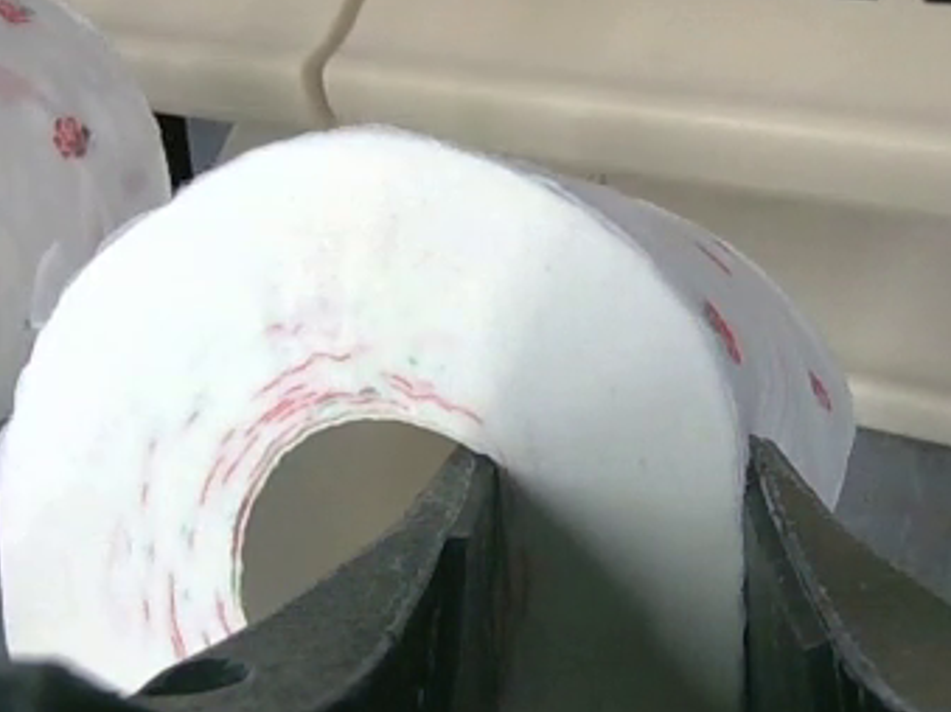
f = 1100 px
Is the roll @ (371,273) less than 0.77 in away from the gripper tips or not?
no
